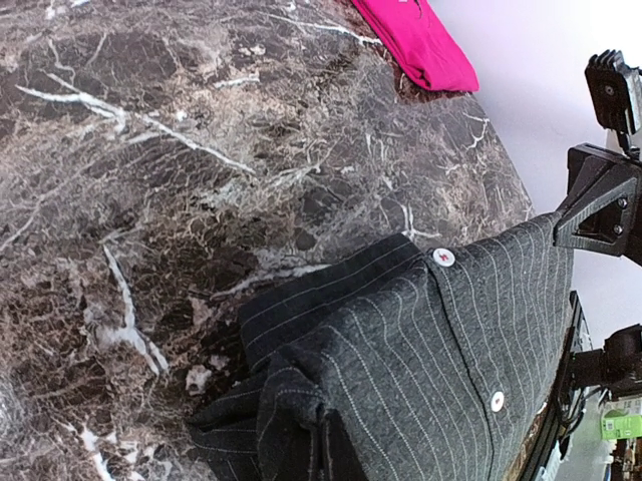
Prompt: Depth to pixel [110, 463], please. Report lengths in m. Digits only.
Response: 0.122

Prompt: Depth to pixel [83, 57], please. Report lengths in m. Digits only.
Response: 0.172

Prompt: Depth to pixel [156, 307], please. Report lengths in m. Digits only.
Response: 0.163

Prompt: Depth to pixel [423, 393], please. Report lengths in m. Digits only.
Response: 0.135

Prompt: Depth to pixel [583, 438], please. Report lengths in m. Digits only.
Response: 0.447

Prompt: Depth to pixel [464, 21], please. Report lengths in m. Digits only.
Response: 0.557

